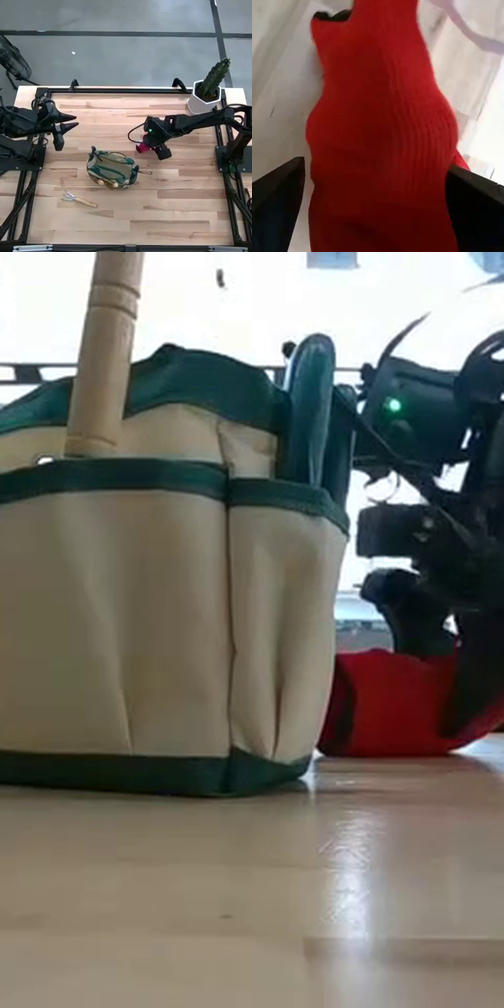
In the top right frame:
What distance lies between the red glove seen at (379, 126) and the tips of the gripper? Close to 2.9 cm.
